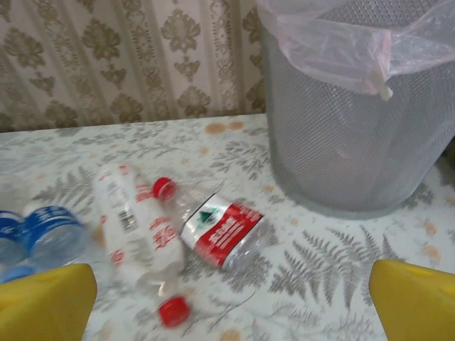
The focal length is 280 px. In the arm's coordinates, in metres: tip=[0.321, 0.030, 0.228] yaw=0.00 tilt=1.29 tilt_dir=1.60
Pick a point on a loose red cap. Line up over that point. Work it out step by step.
Loose red cap: pixel (172, 311)
Spot straight below the gripper: below the image
Error right in the image ≈ -0.076 m
Error up in the image ≈ 0.065 m
Image right, in the arm's axes = (cos(yaw), sin(yaw)) = (cos(0.00), sin(0.00)) = (1.000, 0.000)
Image up, in the arm's axes = (-sin(yaw), cos(yaw)) = (0.000, 1.000)
Move = error right · image right + error up · image up = -0.076 · (1.000, 0.000) + 0.065 · (0.000, 1.000) = (-0.076, 0.065) m
Goal = tip + move = (0.321, 0.030) + (-0.076, 0.065) = (0.245, 0.095) m
Length of the move = √((-0.076)² + 0.065²) = 0.100 m
Lined up before moving (within 0.02 m)? 0.100 ≥ 0.02, so no
